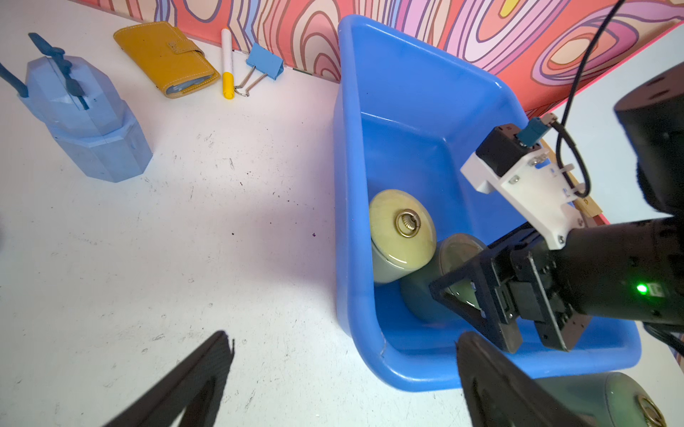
The horizontal offset in the image from the tool tip to the blue basket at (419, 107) is one hundred thirty-five millimetres right.
From the current fingertip position, the blue bottle-shaped lamp is reached by moving two hundred millimetres left, seventy-nine millimetres up and one hundred twenty-nine millimetres forward.
The gripper, to aim squarely at the blue basket, must move in the image up.
The approach-axis offset between the TCP and the blue basket is three hundred ninety-one millimetres.
